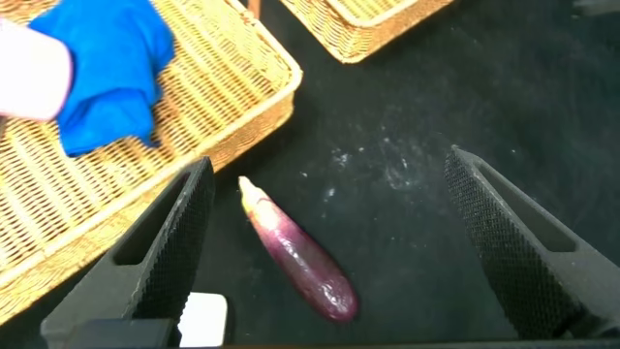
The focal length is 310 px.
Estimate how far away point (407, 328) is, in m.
0.313
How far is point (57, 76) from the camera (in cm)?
27.9
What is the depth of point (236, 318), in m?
0.294
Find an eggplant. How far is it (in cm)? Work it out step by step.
Position in the image: (306, 263)
Edges: (240, 189), (352, 317)
Apparent size = sqrt((352 - 240)**2 + (317 - 189)**2) = 170 px
Real size ~ 16.3 cm
Depth = focal length * real size / apparent size = 310 * 16.3 / 170 = 29.7 cm
